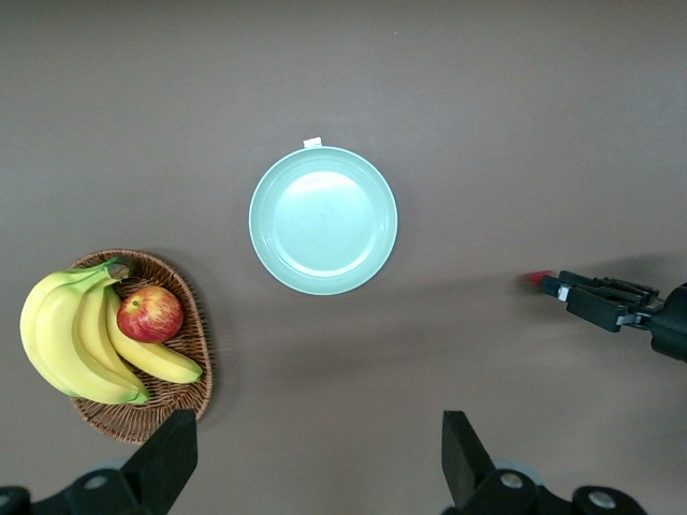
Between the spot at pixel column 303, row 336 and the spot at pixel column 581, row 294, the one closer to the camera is the spot at pixel column 581, row 294.
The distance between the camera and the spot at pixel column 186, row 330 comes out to 57.9 centimetres.
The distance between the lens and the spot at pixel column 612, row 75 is 55.5 centimetres.
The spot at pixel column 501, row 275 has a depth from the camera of 58.8 centimetres.
